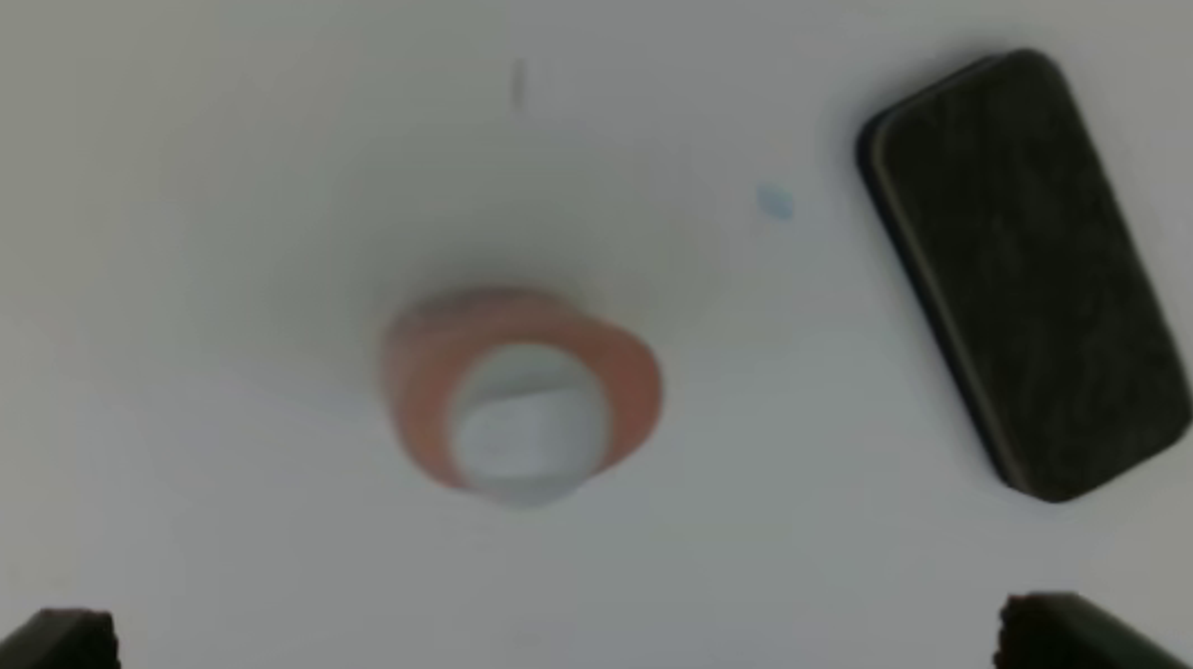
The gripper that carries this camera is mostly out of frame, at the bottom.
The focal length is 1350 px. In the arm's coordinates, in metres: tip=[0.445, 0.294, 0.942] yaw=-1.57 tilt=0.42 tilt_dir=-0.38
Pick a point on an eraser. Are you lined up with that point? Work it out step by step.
Eraser: pixel (1032, 298)
Going straight down, the gripper lands at: (385, 424)
Gap right in the picture ≈ 0.164 m
Gap up in the picture ≈ 0.031 m
Picture right, in the arm's axes = (cos(yaw), sin(yaw)) = (cos(-1.57), sin(-1.57)) = (0.001, -1.000)
Picture up, in the arm's axes = (-sin(yaw), cos(yaw)) = (1.000, 0.001)
Move = gap right * picture right + gap up * picture up = 0.164 * (0.001, -1.000) + 0.031 * (1.000, 0.001) = (0.031, -0.164) m
Target = tip + move = (0.445, 0.294) + (0.031, -0.164) = (0.476, 0.130) m
Distance to move = sqrt(0.031^2 + (-0.164)^2) = 0.167 m
Lined up (within 0.02 m)? 0.167 >= 0.02, so no
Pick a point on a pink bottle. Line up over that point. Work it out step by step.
Pink bottle: pixel (518, 401)
Going straight down, the gripper lands at: (385, 424)
Gap right in the picture ≈ 0.014 m
Gap up in the picture ≈ 0.014 m
Picture right, in the arm's axes = (cos(yaw), sin(yaw)) = (cos(-1.57), sin(-1.57)) = (0.001, -1.000)
Picture up, in the arm's axes = (-sin(yaw), cos(yaw)) = (1.000, 0.001)
Move = gap right * picture right + gap up * picture up = 0.014 * (0.001, -1.000) + 0.014 * (1.000, 0.001) = (0.014, -0.014) m
Target = tip + move = (0.445, 0.294) + (0.014, -0.014) = (0.459, 0.280) m
Distance to move = sqrt(0.014^2 + (-0.014)^2) = 0.01980 m
Lined up to begin with (within 0.02 m)? 0.01980 < 0.02, so yes
